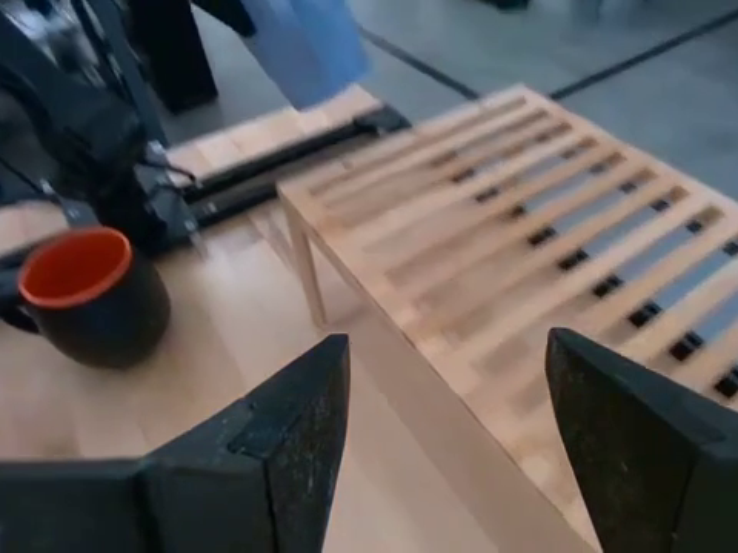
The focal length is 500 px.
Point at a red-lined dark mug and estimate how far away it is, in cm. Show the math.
Location: (94, 292)
Edges: (62, 351), (128, 241)
Size in the image = sqrt((128 - 62)^2 + (351 - 241)^2) = 128 px
Physical size ≈ 10.6 cm
Distance = focal length * physical size / size in the image = 500 * 10.6 / 128 = 41.4 cm
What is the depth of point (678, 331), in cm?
27.4
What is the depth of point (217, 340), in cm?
48.8
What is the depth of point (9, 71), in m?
0.430
